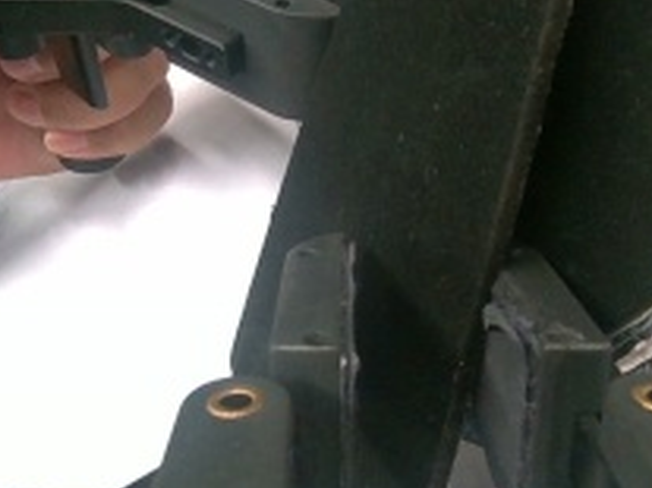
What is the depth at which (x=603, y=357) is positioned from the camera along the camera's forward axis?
68mm

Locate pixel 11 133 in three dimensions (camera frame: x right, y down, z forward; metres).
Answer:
(-0.100, -0.035, 0.221)

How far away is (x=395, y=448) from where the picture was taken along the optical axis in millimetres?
92

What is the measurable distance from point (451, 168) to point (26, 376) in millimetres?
178

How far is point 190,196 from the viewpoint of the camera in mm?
232

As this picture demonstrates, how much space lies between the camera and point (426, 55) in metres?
0.088

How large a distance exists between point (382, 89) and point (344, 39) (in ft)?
0.088

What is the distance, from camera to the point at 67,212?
10.42 inches

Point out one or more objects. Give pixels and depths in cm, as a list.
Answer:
- flat black strap [442, 187]: 8.6 cm

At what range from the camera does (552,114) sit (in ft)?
0.279

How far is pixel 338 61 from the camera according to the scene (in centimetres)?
11.9

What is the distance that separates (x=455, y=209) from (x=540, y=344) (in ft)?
0.072

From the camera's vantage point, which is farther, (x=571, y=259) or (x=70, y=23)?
(x=70, y=23)

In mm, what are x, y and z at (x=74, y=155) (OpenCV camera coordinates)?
(-78, -28, 217)

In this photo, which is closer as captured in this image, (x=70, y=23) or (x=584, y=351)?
(x=584, y=351)

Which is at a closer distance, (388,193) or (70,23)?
(388,193)

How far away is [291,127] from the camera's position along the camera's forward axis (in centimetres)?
22.7
